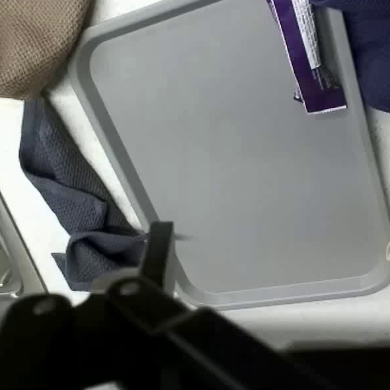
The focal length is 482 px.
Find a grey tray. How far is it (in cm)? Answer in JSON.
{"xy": [210, 149], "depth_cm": 57.3}
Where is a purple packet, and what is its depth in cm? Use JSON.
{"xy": [305, 43], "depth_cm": 45.7}
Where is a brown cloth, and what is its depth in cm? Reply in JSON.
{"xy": [24, 23], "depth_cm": 51.2}
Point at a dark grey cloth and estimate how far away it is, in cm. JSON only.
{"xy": [70, 183], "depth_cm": 61.6}
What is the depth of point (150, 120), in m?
0.571
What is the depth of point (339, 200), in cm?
57.2
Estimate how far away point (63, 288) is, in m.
0.764
